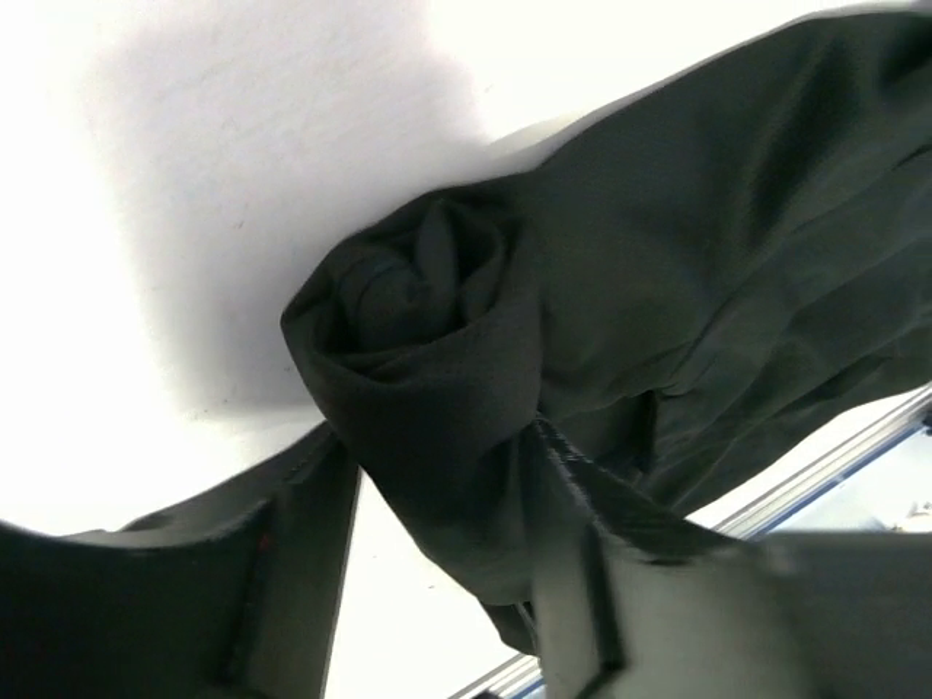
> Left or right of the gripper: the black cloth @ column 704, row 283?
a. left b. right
b
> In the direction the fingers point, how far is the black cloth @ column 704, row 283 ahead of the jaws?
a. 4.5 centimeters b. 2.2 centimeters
a
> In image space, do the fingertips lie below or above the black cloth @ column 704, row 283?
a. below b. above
a
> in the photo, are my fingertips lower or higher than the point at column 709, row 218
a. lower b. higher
a
